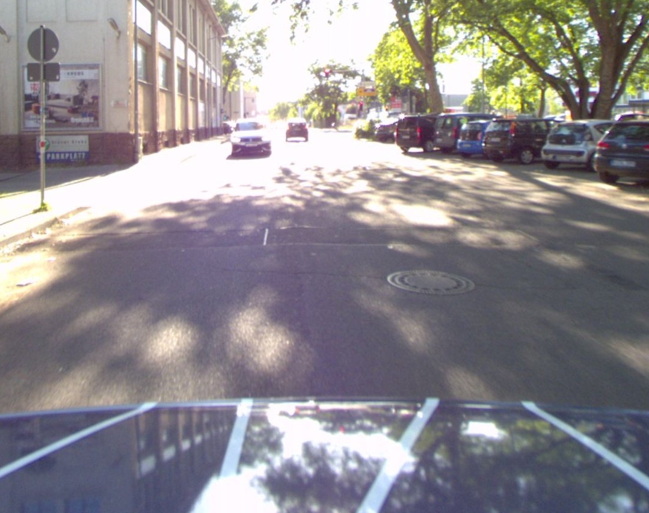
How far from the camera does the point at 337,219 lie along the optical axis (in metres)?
9.92

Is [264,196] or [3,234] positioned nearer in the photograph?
[3,234]

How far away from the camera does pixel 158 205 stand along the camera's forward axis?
11135mm

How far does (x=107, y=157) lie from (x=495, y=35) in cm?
3323

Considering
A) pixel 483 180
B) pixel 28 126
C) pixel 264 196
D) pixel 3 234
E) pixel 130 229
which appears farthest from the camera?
pixel 28 126

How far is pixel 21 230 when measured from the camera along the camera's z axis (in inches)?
318

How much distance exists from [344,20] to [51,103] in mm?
21961

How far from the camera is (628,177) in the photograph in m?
12.7

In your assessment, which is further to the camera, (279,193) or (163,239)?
(279,193)

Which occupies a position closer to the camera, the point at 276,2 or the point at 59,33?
the point at 59,33

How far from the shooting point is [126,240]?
796 centimetres

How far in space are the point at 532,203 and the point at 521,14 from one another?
25.2 metres

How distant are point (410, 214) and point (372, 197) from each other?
2.28 meters

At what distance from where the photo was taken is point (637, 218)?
1101 cm

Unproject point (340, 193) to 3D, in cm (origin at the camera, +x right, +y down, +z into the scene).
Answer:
(30, -153, 1343)

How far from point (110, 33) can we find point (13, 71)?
397 cm

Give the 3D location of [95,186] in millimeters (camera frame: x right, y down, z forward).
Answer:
(-6425, -1866, 14545)

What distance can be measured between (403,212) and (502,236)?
2307mm

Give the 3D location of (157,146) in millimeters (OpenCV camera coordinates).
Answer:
(-7798, -4956, 24277)

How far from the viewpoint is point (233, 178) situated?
1554 centimetres

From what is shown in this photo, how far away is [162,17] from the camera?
24862mm

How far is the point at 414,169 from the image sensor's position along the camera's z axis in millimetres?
20263

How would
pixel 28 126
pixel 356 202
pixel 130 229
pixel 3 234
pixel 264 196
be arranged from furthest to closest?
pixel 28 126
pixel 264 196
pixel 356 202
pixel 130 229
pixel 3 234
